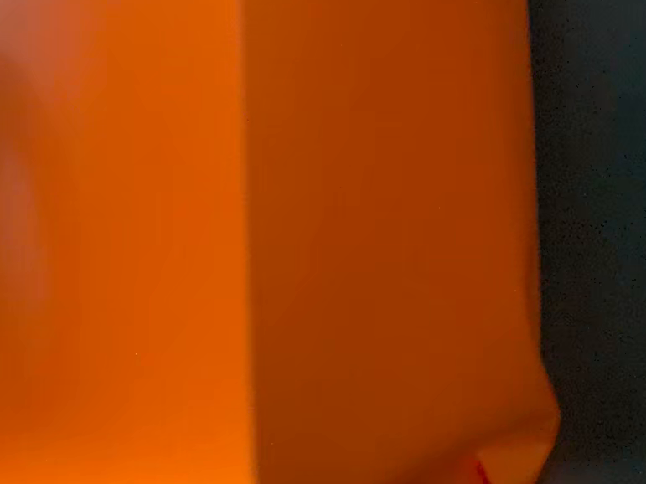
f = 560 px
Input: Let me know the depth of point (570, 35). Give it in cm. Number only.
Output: 10.1
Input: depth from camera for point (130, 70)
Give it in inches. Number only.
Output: 2.1
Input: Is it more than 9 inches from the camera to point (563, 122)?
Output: No.
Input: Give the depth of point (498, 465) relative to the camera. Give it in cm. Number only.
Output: 8.9
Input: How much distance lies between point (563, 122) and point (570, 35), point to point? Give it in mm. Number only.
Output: 14
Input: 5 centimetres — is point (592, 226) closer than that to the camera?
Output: No.
